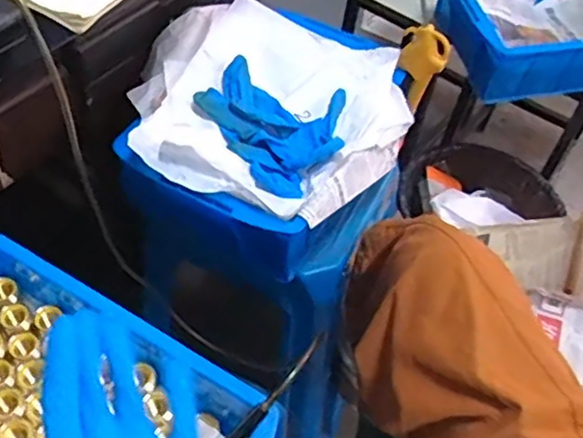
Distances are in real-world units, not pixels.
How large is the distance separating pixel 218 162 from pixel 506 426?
0.371m

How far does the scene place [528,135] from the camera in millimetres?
1556

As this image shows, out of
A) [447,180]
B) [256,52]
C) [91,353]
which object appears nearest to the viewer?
[91,353]

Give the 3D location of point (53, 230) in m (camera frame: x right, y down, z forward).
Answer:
(-0.347, 0.016, 0.933)

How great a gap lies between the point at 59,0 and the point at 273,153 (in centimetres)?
27.2

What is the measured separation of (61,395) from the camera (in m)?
0.348

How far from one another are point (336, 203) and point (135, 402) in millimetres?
379

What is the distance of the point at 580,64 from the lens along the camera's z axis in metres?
0.937

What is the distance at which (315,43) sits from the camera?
788mm

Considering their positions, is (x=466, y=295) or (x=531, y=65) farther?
(x=531, y=65)

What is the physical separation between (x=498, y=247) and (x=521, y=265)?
0.170 ft

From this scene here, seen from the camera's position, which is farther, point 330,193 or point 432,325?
point 330,193

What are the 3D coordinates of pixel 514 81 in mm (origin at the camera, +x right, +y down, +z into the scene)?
(339, -209, 957)

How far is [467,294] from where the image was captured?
0.540 m

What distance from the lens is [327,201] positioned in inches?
27.10

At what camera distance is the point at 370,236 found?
30.81 inches

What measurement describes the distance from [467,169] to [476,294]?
0.661 m

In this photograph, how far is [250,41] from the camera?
0.775 metres

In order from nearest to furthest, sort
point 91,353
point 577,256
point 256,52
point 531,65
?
point 91,353 < point 256,52 < point 531,65 < point 577,256

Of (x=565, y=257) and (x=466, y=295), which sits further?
(x=565, y=257)

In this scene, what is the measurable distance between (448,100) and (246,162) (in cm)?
95.8

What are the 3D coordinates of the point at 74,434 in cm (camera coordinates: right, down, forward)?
(-11.4, 11.2, 34.0)

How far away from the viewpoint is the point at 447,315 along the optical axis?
21.25 inches
